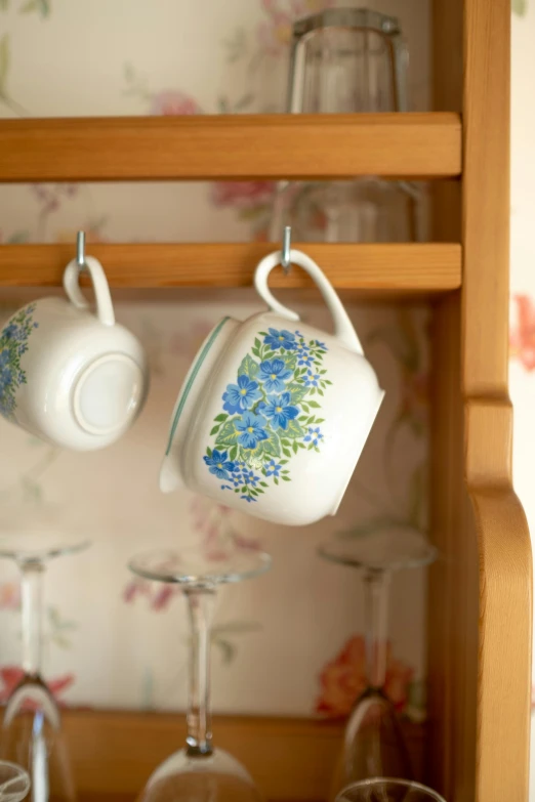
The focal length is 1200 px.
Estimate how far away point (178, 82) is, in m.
0.633
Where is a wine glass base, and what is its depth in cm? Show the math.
Position in the image: (200, 566)
Edges: (128, 566), (270, 565)
Span in pixels = sqrt((270 - 128)**2 + (566 - 565)**2) = 142 px
True span ~ 6.8 cm
Distance = focal length * true span / span in pixels = 1200 * 6.8 / 142 = 57.5 cm
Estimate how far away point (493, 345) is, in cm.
49.9
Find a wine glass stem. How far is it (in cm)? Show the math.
Position in the image: (199, 670)
Edges: (199, 754), (201, 588)
Span in pixels = sqrt((201 - 199)**2 + (754 - 588)**2) = 166 px
True span ~ 7.8 cm
Distance = focal length * true span / span in pixels = 1200 * 7.8 / 166 = 56.4 cm
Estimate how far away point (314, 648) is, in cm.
64.2
